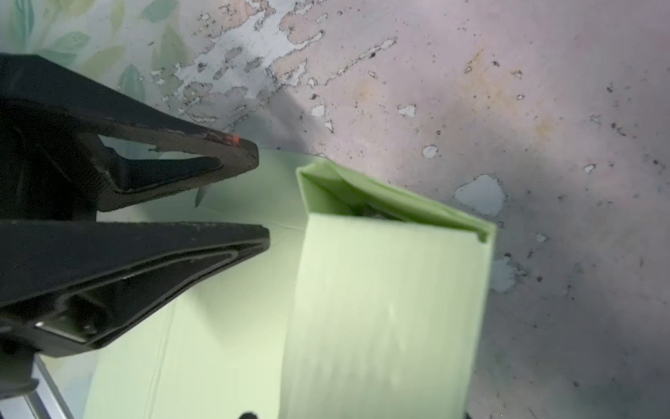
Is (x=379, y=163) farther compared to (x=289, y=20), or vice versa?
(x=289, y=20)

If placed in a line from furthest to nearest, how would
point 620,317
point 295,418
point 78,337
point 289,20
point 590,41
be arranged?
point 289,20, point 590,41, point 620,317, point 78,337, point 295,418

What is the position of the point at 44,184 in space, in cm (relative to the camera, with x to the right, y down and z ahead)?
(-10.9, -0.8, 13.8)

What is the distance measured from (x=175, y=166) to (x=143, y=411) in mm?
132

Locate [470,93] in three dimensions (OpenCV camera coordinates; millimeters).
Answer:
(67, -53, 176)

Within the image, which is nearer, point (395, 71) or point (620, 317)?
point (620, 317)

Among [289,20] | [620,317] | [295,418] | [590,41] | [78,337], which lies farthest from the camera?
[289,20]

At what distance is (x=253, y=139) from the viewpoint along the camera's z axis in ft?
0.672

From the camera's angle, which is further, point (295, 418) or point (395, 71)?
point (395, 71)

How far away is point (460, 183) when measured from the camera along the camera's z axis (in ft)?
0.559

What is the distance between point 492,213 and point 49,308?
0.169 metres

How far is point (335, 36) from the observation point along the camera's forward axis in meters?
0.200

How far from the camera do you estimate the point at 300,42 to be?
0.206 metres

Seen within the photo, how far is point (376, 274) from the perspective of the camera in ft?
0.241

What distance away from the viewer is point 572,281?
151 mm

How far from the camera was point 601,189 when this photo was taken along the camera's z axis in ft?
0.504

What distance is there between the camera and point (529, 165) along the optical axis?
16.3 cm

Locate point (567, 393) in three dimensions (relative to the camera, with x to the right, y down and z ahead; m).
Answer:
(0.100, 0.074, 0.145)

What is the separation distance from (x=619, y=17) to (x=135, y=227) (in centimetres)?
21.7

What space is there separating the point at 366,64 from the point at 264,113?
0.204ft

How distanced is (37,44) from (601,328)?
0.378m

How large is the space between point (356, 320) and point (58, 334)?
0.103 m

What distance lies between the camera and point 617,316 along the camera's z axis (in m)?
0.144
